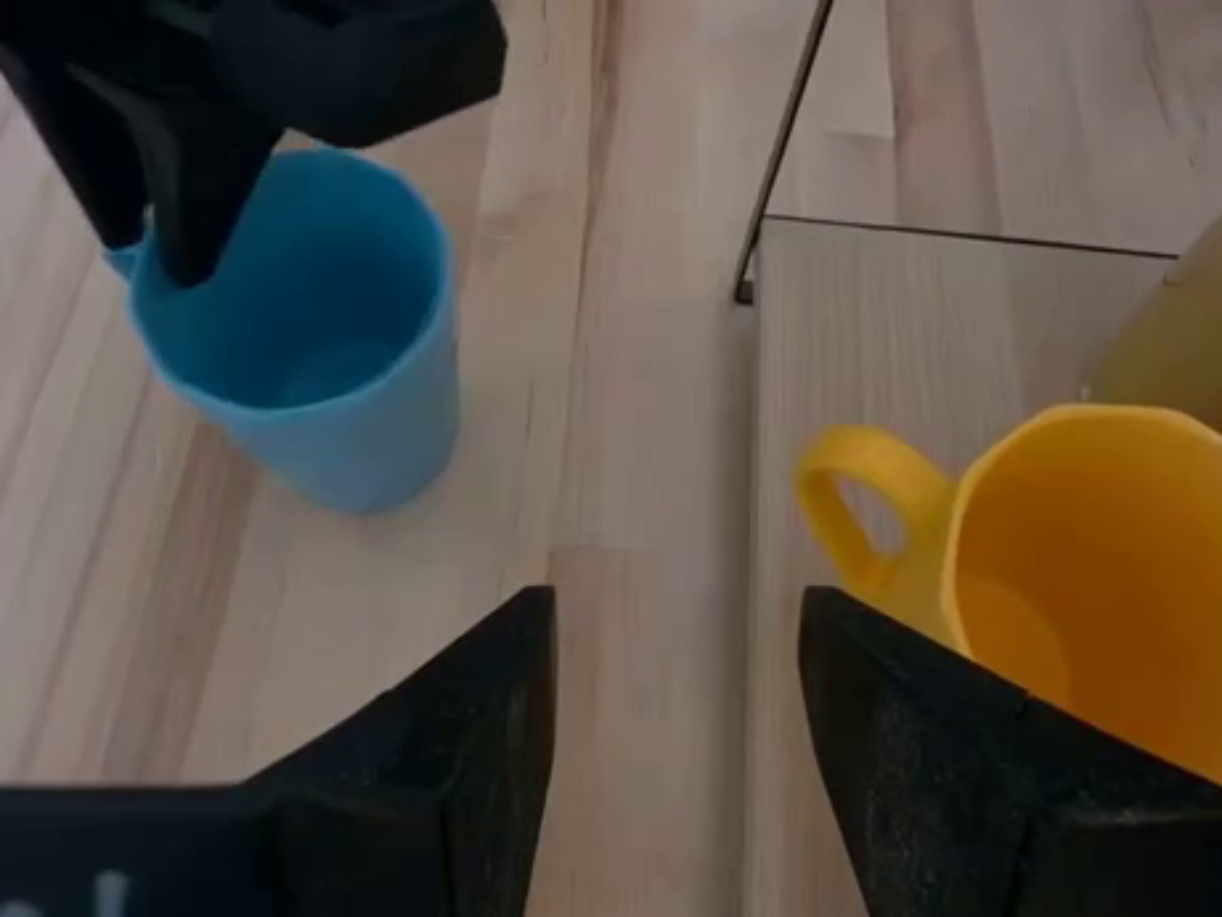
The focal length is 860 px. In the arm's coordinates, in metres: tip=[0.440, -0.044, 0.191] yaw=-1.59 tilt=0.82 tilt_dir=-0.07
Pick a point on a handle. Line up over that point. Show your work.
Handle: at (854, 451)
Spot straight below the gripper: (617, 811)
Error right in the picture ≈ 0.048 m
Error up in the picture ≈ 0.064 m
Picture right, in the arm's axes = (cos(yaw), sin(yaw)) = (cos(-1.59), sin(-1.59)) = (-0.019, -1.000)
Picture up, in the arm's axes = (-sin(yaw), cos(yaw)) = (1.000, -0.019)
Move = error right * picture right + error up * picture up = 0.048 * (-0.019, -1.000) + 0.064 * (1.000, -0.019) = (0.063, -0.049) m
Target = tip + move = (0.440, -0.044) + (0.063, -0.049) = (0.503, -0.093) m
Length of the move = sqrt(0.063^2 + (-0.049)^2) = 0.080 m
Lined up to begin with (within 0.02 m)? 0.080 >= 0.02, so no
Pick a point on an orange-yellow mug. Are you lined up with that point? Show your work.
Orange-yellow mug: at (1125, 568)
Spot straight below the gripper: (617, 811)
Error right in the picture ≈ 0.124 m
Error up in the picture ≈ 0.047 m
Picture right, in the arm's axes = (cos(yaw), sin(yaw)) = (cos(-1.59), sin(-1.59)) = (-0.019, -1.000)
Picture up, in the arm's axes = (-sin(yaw), cos(yaw)) = (1.000, -0.019)
Move = error right * picture right + error up * picture up = 0.124 * (-0.019, -1.000) + 0.047 * (1.000, -0.019) = (0.045, -0.125) m
Target = tip + move = (0.440, -0.044) + (0.045, -0.125) = (0.485, -0.169) m
Length of the move = sqrt(0.045^2 + (-0.125)^2) = 0.133 m
Lined up (within 0.02 m)? 0.133 >= 0.02, so no
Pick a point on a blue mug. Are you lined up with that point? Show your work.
Blue mug: at (306, 345)
Spot straight below the gripper: (617, 811)
Error right in the picture ≈ -0.115 m
Error up in the picture ≈ 0.155 m
Picture right, in the arm's axes = (cos(yaw), sin(yaw)) = (cos(-1.59), sin(-1.59)) = (-0.019, -1.000)
Picture up, in the arm's axes = (-sin(yaw), cos(yaw)) = (1.000, -0.019)
Move = error right * picture right + error up * picture up = -0.115 * (-0.019, -1.000) + 0.155 * (1.000, -0.019) = (0.157, 0.112) m
Target = tip + move = (0.440, -0.044) + (0.157, 0.112) = (0.597, 0.068) m
Length of the move = sqrt(0.157^2 + 0.112^2) = 0.193 m
Lined up (within 0.02 m)? 0.193 >= 0.02, so no
